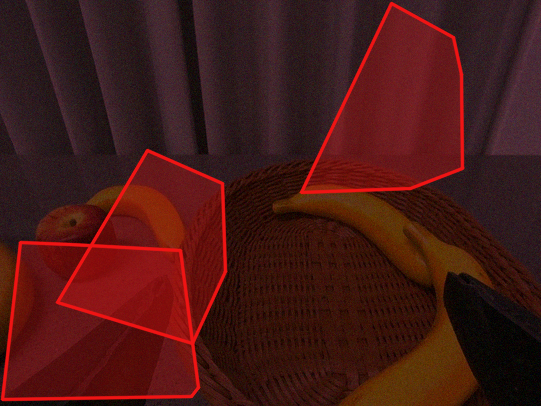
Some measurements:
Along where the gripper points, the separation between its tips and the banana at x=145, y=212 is 0.258 meters.
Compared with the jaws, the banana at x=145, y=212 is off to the left.
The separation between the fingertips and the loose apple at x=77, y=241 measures 0.279 meters.
